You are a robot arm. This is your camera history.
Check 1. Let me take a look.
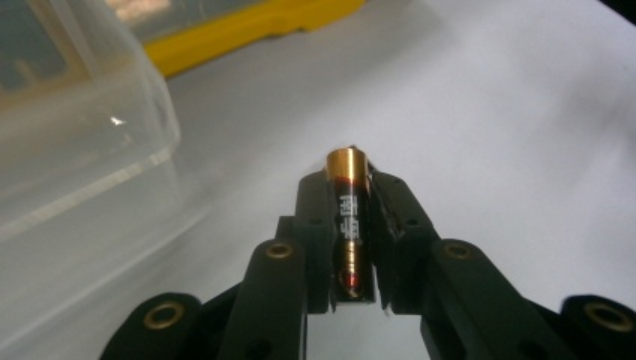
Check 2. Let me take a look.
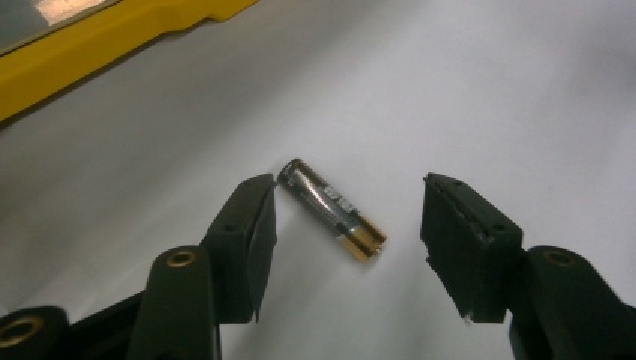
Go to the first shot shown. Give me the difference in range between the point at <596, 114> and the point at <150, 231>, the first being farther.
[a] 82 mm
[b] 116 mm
b
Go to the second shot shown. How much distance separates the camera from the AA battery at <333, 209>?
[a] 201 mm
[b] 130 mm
b
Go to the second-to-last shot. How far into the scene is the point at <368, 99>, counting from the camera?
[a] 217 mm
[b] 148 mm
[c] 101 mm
a
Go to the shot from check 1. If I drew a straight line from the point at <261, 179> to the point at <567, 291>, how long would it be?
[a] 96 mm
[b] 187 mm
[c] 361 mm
b
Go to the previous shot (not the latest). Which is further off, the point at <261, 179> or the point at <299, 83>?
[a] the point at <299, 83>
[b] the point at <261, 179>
a
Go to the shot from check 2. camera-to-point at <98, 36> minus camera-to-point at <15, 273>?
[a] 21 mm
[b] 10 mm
a
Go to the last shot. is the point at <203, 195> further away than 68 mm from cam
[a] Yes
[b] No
a
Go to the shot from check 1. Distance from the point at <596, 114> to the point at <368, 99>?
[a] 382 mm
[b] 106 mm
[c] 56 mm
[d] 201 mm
d
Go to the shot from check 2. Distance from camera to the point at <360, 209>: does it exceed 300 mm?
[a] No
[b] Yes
a
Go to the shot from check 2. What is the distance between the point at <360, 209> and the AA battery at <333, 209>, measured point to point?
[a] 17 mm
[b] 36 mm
a
